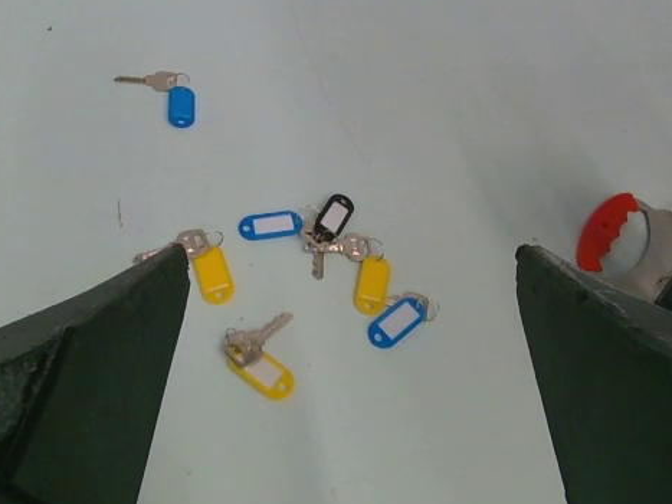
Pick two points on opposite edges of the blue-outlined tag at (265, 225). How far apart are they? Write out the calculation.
Real size ≈ 4.9 cm
Edge pixels: (239, 229), (303, 221)
Size in pixels = √((303 - 239)² + (229 - 221)²) = 64 px
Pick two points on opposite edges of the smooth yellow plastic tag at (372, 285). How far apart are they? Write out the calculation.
Real size ≈ 4.6 cm
Edge pixels: (367, 314), (378, 256)
Size in pixels = √((378 - 367)² + (314 - 256)²) = 59 px
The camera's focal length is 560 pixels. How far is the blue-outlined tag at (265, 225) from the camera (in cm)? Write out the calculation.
Depth = focal length · real size / size in pixels = 560 · 4.9 / 64 = 42.9 cm
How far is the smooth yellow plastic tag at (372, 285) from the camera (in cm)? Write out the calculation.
Depth = focal length · real size / size in pixels = 560 · 4.6 / 59 = 43.7 cm
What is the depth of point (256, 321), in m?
0.386
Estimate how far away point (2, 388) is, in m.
0.072
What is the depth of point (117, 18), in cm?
53.8
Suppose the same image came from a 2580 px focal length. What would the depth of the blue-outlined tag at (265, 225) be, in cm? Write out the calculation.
Depth = focal length · real size / size in pixels = 2580 · 4.9 / 64 = 197.5 cm
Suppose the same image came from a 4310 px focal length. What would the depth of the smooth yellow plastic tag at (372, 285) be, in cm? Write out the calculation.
Depth = focal length · real size / size in pixels = 4310 · 4.6 / 59 = 336.0 cm
